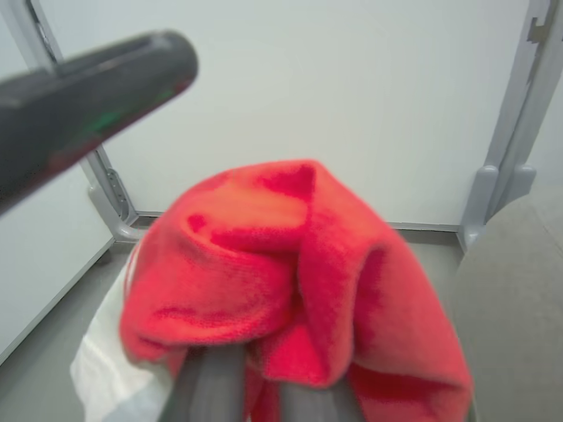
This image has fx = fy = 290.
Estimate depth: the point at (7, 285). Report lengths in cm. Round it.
about 54cm

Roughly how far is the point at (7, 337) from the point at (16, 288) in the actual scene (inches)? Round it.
about 4in

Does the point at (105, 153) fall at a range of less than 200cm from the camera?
yes

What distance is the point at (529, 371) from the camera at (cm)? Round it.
about 28cm

